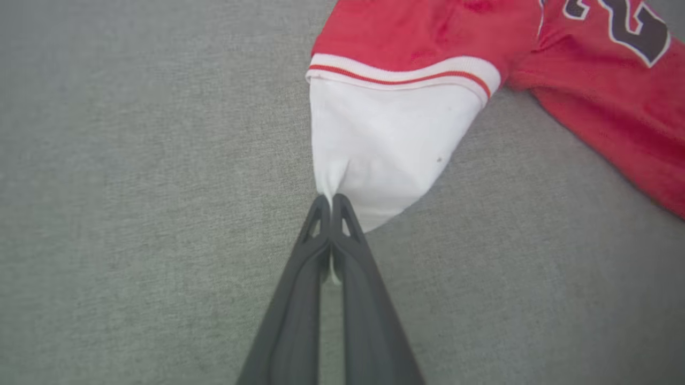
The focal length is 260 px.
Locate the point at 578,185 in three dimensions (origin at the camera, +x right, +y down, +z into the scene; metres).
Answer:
(0.144, 0.001, 0.154)

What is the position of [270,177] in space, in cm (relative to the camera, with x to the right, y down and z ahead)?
(-4.0, -0.4, 14.8)

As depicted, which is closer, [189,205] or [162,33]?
[189,205]

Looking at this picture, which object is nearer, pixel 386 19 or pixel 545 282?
pixel 545 282

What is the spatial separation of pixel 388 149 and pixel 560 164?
4.52 inches

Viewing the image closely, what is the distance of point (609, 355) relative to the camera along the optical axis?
13.3 cm

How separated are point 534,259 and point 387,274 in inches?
3.28

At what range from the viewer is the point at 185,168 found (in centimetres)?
14.9

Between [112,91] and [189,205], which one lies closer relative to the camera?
[189,205]

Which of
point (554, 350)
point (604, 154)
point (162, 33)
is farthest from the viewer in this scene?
point (162, 33)

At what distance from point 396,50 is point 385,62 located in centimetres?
1.0

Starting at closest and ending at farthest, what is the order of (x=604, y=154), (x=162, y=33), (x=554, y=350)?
(x=554, y=350) < (x=604, y=154) < (x=162, y=33)

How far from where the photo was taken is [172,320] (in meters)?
0.12

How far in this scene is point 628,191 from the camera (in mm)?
155

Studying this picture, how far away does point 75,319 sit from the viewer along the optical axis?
124 mm

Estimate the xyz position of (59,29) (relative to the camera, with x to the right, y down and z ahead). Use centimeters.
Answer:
(-22.9, -12.6, 19.5)

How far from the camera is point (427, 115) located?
0.448 ft

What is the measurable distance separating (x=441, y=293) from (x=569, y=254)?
0.08 m

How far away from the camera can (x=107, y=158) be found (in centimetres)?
15.1

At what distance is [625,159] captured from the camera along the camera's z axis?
152mm

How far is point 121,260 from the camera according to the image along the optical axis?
132mm

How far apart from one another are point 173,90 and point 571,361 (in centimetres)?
28.3

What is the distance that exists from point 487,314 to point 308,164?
0.410 feet
